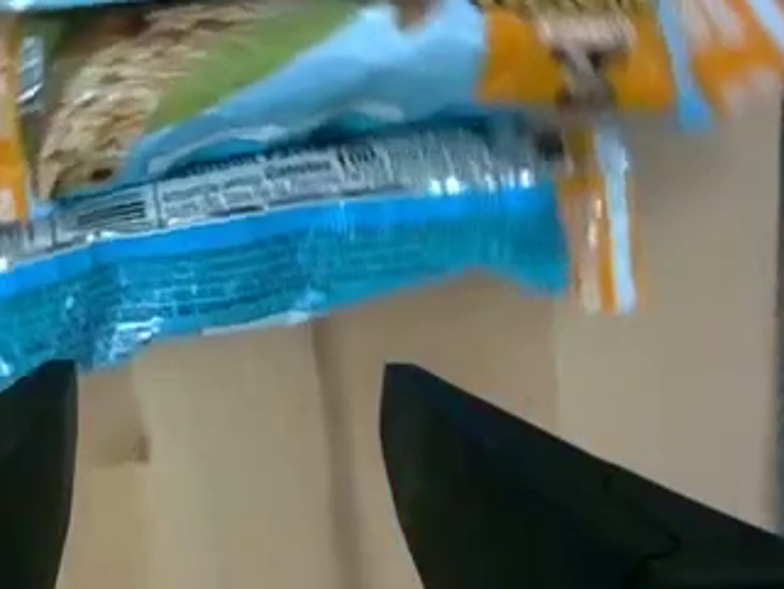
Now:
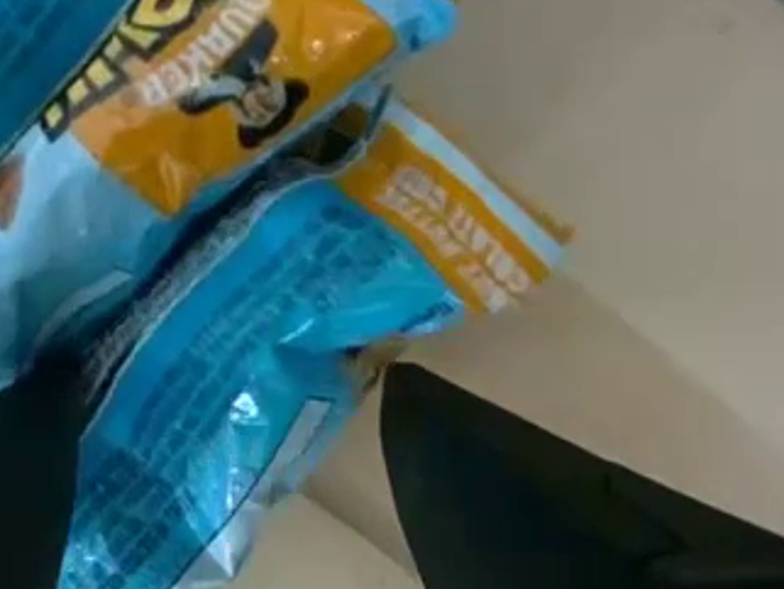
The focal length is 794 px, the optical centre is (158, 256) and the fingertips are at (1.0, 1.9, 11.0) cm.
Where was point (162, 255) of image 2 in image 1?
[428, 117]
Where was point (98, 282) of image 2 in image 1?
[385, 105]
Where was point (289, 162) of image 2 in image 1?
[529, 136]
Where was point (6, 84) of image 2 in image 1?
out of view
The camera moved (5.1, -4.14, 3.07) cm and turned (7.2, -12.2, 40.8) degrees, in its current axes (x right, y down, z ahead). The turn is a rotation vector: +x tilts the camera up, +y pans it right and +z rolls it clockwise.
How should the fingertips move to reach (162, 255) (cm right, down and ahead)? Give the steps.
Match in image 1: (428, 117)
Lens distortion: small
Corrected for the turn = (428, 117) rotated by (-7.2, 12.2, -40.8) degrees = (471, -6)
Disparity in x = 471 - 162 = 309 px
Pixels from centre = 471 - 158 = 313 px
Depth = (focal length * move right - pixels from centre * move ahead) / disparity = (794 * 5.1 - 313 * 3.07) / 309 = (4049.4 - 960.91) / 309 = 3088.49 / 309 = 10.0 cm
Right of the camera = (x - centre x) * depth / focal length = (162 - 158) * 10.0 / 794 = 0.1 cm
Down from the camera = (y - centre y) * depth / focal length = (255 - 256) * 10.0 / 794 = 0.0 cm
From the fingertips = (right, down, depth) - fingertips = (0.1, 0.0, 10.0) - (1.0, 1.9, 11.0) = (-0.9, -1.9, -1.0) cm
Between the fingers? no
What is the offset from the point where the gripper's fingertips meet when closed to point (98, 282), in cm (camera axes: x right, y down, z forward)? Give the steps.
Match in image 1: (385, 105)
Lens distortion: small
Corrected for the turn = (385, 105) rotated by (-7.2, 12.2, -40.8) degrees = (427, 17)
Disparity in x = 427 - 98 = 329 px
Pixels from centre = 427 - 158 = 269 px
Depth = (focal length * move right - pixels from centre * move ahead) / disparity = (794 * 5.1 - 269 * 3.07) / 329 = (4049.4 - 825.83) / 329 = 3223.57 / 329 = 9.8 cm
Right of the camera = (x - centre x) * depth / focal length = (98 - 158) * 9.8 / 794 = -0.7 cm
Down from the camera = (y - centre y) * depth / focal length = (282 - 256) * 9.8 / 794 = 0.3 cm
From the fingertips = (right, down, depth) - fingertips = (-0.7, 0.3, 9.8) - (1.0, 1.9, 11.0) = (-1.7, -1.6, -1.2) cm
Between the fingers? no
